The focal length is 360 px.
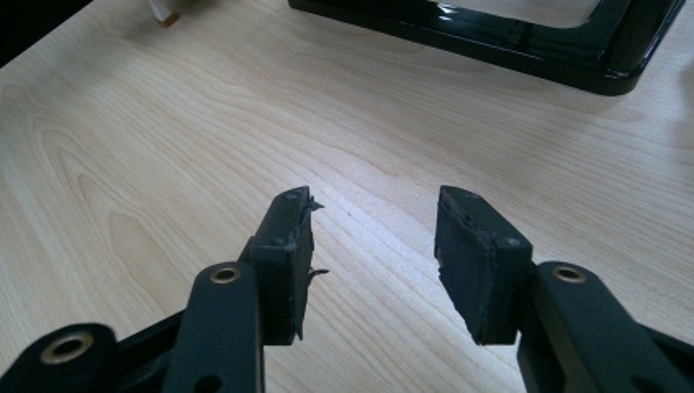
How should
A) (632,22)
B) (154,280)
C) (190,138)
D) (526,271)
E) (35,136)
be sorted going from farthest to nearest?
(35,136), (190,138), (154,280), (632,22), (526,271)

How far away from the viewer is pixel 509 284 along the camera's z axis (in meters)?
0.072

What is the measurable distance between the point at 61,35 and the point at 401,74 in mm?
416

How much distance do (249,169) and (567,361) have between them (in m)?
0.205

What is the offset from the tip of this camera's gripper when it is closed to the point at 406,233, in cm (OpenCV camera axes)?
(2.2, 1.2, 6.9)

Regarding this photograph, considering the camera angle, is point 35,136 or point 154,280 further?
point 35,136

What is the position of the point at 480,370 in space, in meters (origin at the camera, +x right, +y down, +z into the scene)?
(0.055, 0.071, 0.144)

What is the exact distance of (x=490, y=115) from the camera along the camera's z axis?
8.03 inches

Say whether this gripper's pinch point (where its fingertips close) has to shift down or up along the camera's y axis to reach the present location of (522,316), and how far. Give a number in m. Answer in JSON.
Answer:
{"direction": "down", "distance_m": 0.018}

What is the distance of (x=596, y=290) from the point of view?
0.063 m

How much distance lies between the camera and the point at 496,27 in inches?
8.73

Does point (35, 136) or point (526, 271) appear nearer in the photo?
point (526, 271)

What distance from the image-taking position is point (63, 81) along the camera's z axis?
353mm

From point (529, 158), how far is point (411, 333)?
10.8 cm

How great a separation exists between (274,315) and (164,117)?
0.258 meters

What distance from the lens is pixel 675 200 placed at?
0.515ft

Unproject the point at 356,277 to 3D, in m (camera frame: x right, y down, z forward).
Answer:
(0.005, 0.040, 0.176)

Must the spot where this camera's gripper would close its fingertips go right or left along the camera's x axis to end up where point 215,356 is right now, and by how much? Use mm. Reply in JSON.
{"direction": "left", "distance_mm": 28}

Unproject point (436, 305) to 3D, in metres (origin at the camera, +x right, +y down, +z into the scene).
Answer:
(0.041, 0.049, 0.161)

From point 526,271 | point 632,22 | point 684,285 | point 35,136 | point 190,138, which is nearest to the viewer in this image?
point 526,271

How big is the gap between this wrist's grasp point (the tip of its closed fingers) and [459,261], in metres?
0.033

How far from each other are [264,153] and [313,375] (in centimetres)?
13.8

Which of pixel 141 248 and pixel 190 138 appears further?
pixel 190 138

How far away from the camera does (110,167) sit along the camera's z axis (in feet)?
0.876

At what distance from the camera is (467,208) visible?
0.281ft

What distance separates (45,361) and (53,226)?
25.9 cm

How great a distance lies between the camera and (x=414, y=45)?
249 millimetres
